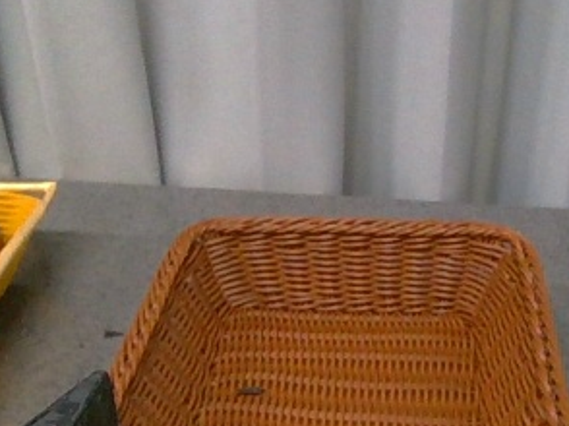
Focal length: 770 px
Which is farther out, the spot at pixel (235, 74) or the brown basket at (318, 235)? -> the spot at pixel (235, 74)
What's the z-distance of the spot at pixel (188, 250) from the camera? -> 51.8 centimetres
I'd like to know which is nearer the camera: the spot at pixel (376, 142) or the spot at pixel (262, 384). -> the spot at pixel (262, 384)
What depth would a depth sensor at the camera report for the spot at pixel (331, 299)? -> 53.8 centimetres
